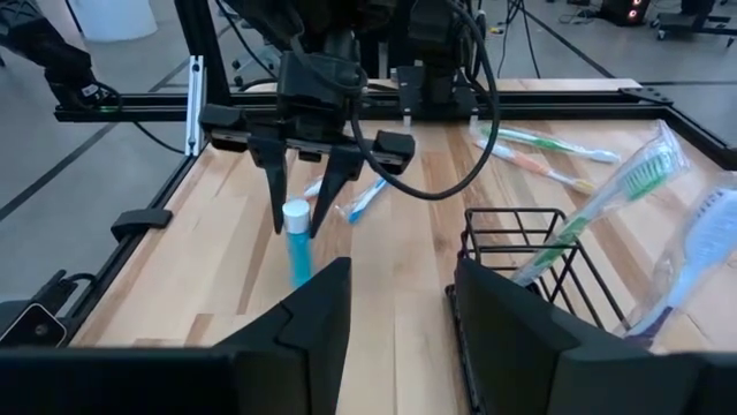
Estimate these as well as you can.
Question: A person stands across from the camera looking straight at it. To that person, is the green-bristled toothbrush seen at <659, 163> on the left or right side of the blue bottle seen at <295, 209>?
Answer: left

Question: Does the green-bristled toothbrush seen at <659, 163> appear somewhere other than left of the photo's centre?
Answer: yes

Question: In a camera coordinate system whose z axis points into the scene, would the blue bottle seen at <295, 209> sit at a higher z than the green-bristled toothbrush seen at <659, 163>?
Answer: yes

